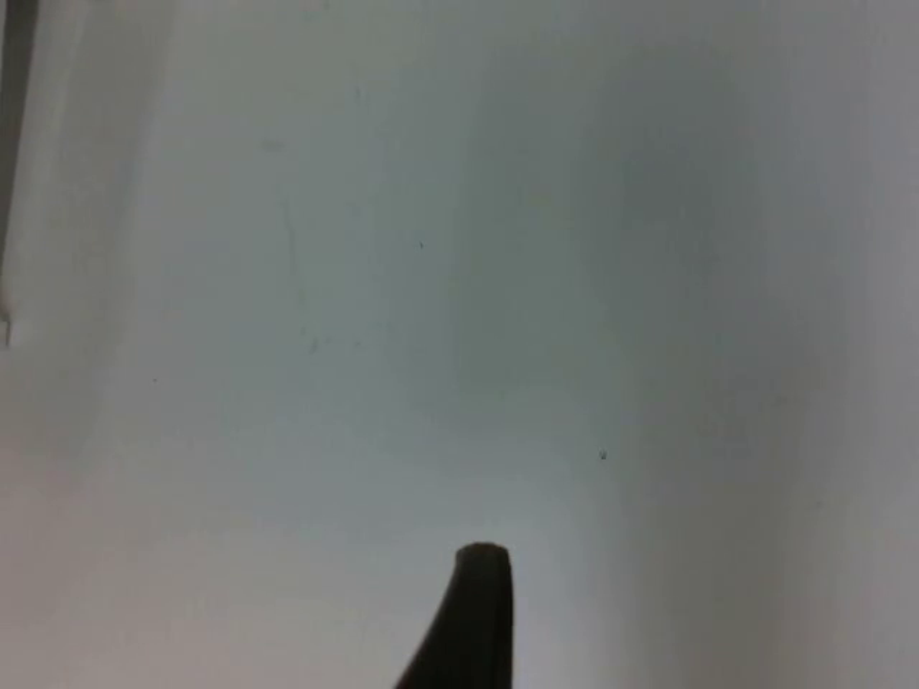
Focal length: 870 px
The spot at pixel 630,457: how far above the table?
around 0 mm
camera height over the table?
around 315 mm
